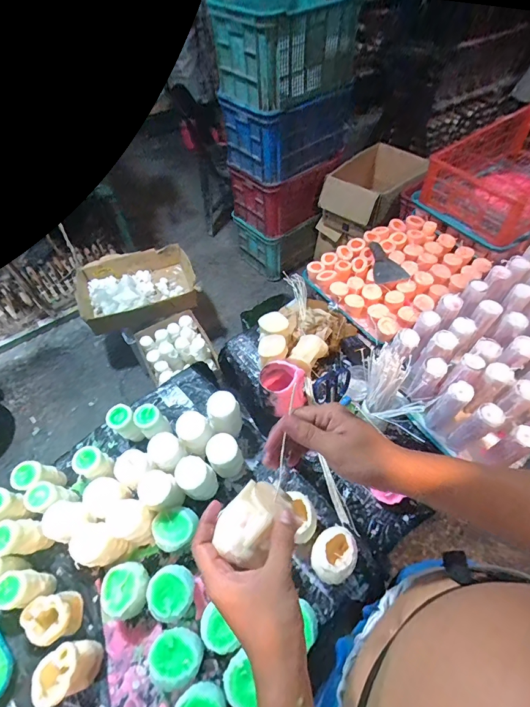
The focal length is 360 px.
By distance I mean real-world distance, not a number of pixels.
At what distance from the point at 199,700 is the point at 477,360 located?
0.702m

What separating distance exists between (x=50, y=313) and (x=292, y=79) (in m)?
1.501

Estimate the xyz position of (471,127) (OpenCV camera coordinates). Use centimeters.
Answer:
(129.1, -141.0, 225.6)

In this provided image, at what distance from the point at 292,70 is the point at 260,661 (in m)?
1.545

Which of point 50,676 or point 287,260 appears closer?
point 50,676

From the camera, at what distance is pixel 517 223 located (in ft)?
3.395

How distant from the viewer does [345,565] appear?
0.574 m

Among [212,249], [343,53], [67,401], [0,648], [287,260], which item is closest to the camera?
[0,648]

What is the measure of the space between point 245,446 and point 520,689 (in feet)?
1.875

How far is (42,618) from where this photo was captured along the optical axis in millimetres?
566

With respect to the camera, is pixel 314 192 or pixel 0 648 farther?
pixel 314 192

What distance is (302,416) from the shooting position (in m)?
0.382

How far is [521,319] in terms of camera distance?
714 millimetres

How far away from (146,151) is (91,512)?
2.193 metres

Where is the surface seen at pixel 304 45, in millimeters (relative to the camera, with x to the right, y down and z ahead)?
(130, -1011, 1184)

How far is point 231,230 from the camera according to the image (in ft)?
6.737

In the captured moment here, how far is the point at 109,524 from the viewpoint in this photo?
0.621 m

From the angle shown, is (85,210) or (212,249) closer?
(85,210)

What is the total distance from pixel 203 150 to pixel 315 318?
144.3cm

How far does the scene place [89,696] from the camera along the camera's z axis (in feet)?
1.833

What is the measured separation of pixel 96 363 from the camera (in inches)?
68.26

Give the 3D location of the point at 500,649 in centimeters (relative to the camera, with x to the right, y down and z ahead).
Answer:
(17.1, 21.5, 26.3)

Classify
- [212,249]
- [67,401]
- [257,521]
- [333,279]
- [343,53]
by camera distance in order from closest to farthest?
[257,521] < [333,279] < [343,53] < [67,401] < [212,249]
